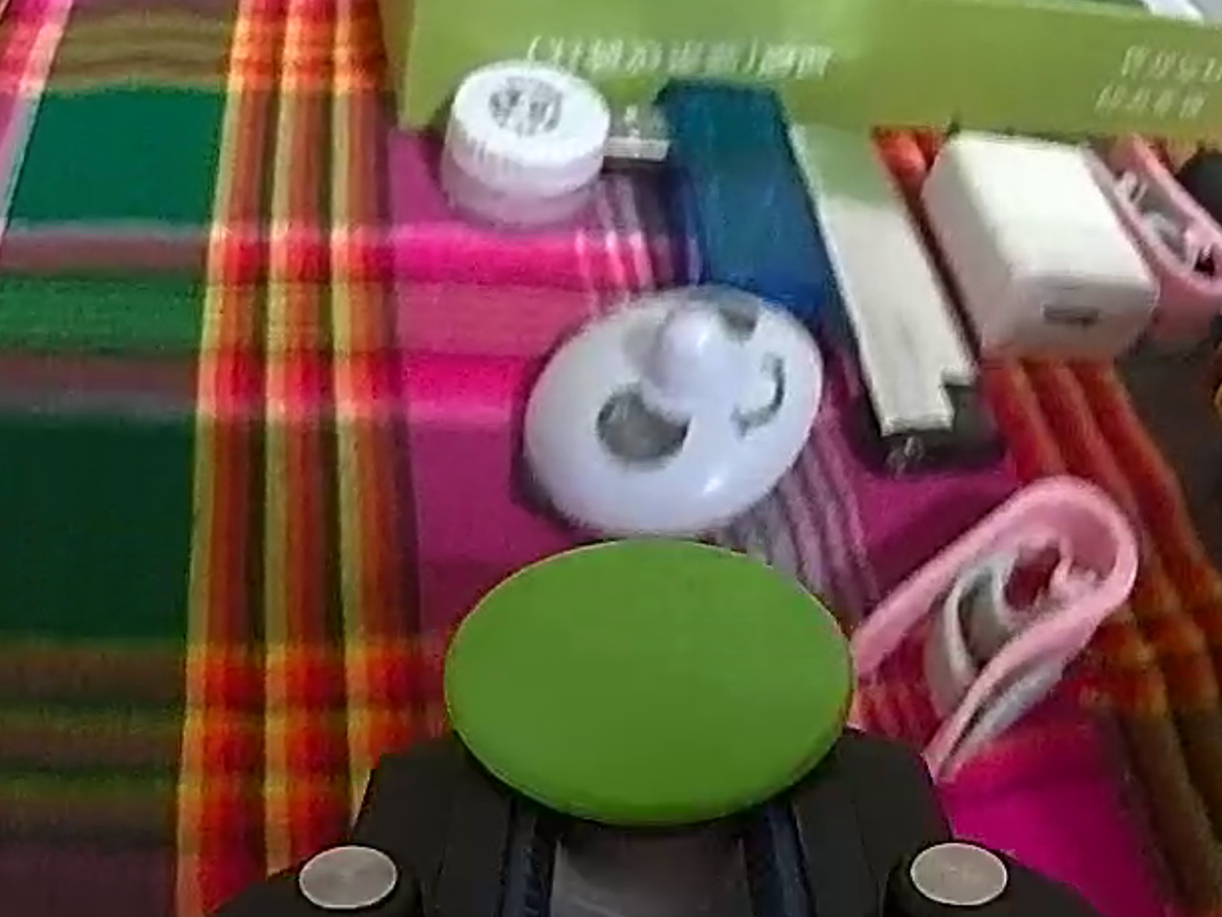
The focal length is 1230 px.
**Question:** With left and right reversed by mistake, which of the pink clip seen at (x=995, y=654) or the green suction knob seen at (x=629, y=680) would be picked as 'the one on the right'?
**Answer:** the green suction knob

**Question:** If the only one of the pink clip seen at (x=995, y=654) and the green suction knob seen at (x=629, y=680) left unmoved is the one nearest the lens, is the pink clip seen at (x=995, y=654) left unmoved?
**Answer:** no

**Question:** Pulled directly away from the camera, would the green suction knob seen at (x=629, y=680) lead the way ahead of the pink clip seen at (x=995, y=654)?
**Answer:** no

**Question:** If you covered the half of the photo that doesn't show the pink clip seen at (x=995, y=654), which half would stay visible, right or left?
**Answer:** right

